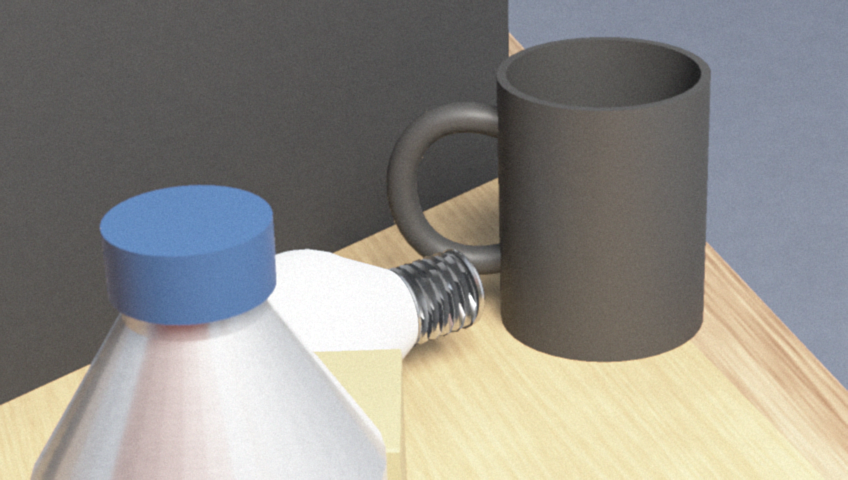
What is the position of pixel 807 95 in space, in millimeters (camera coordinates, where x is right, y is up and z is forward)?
(636, 240, 3258)

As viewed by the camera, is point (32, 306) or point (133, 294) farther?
point (32, 306)

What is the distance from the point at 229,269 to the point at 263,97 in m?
0.336

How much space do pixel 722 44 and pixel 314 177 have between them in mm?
2882

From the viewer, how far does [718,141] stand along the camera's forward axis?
309.0 cm

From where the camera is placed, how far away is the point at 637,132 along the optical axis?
1.959ft

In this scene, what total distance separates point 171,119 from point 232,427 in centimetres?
31.1

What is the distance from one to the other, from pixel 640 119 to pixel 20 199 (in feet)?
0.626

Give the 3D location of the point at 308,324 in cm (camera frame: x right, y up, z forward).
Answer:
(-3.3, -2.4, 56.6)

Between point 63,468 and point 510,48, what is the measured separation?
582mm

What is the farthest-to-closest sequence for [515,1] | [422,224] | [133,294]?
[515,1] → [422,224] → [133,294]

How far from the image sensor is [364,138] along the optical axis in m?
0.706

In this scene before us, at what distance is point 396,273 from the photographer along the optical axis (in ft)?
1.980

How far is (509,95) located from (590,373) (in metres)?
0.092

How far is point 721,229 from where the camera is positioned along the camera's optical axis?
9.161ft

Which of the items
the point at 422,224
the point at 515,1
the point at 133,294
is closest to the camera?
the point at 133,294

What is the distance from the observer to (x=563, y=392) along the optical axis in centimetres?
61.3

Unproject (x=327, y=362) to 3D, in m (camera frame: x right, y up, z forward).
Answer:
(-0.026, -0.033, 0.524)

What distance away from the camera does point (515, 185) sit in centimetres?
62.1

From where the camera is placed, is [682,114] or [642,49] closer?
[682,114]

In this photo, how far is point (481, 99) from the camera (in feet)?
2.454

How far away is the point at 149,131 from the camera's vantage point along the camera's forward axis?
631 millimetres
